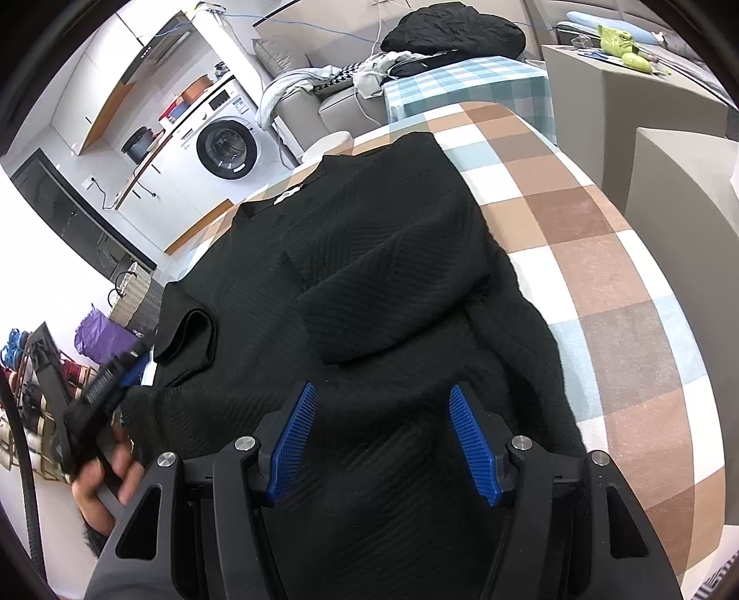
Is it the case that the spot at (429, 108) is closer to the camera than the spot at (211, 294)? Format: JSON Answer: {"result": false}
Is it the case that the spot at (160, 199) is closer to the camera than the spot at (151, 248)? Format: JSON Answer: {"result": true}
Is it the case that the spot at (241, 105) is closer to the camera than the spot at (153, 245)? Format: JSON Answer: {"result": true}
Given 0.7 meters, is the spot at (257, 280) nearer the camera than that? Format: JSON Answer: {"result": true}
